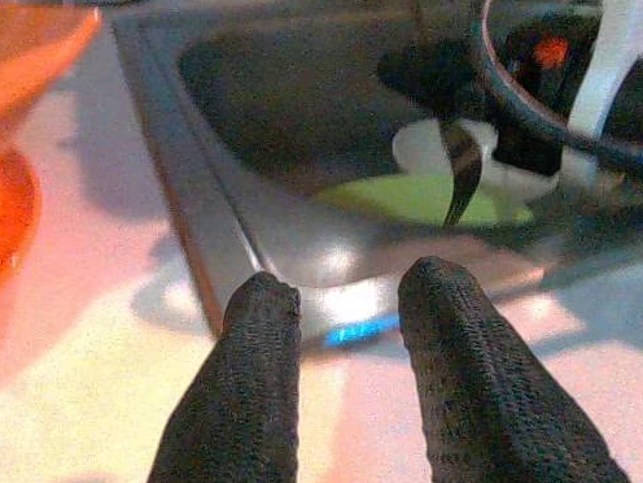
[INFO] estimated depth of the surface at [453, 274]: 3.5 inches
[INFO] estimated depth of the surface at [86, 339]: 6.3 inches
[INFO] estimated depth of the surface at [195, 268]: 7.1 inches
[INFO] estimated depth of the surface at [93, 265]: 7.3 inches
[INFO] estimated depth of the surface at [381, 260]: 7.4 inches
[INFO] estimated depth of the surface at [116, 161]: 9.7 inches
